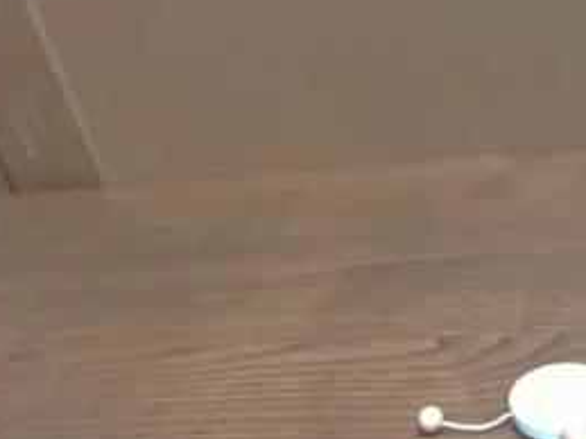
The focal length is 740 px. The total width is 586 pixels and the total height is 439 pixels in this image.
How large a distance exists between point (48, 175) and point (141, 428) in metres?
0.396

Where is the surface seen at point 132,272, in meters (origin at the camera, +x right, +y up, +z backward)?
(-0.111, -0.039, -0.559)

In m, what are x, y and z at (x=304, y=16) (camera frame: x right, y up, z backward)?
(0.012, 0.156, -0.587)

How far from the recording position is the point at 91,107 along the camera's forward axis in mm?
684

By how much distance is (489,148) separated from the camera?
23.38 inches

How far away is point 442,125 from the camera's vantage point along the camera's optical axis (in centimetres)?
59.7

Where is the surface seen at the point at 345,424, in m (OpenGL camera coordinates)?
(0.026, -0.101, -0.359)

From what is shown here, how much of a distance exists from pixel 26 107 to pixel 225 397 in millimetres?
405

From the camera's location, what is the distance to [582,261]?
1.412 ft

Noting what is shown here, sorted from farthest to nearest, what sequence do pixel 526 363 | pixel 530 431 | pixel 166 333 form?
pixel 166 333, pixel 526 363, pixel 530 431

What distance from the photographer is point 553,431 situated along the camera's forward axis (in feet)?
0.997

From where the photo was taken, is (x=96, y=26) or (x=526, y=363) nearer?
(x=526, y=363)

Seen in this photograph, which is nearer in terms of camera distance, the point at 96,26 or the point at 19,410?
the point at 19,410

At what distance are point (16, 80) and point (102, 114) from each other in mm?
77

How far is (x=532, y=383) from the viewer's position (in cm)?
33.3

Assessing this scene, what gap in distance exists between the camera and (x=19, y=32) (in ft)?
2.192

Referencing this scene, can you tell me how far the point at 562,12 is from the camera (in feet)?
1.727

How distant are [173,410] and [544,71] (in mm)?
366

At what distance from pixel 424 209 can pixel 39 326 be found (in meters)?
0.273

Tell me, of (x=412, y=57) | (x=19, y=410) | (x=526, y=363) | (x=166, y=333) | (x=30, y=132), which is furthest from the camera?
(x=30, y=132)

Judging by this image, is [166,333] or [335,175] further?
[335,175]

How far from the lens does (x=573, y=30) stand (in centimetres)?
53.0

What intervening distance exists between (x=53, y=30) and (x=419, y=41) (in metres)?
0.301
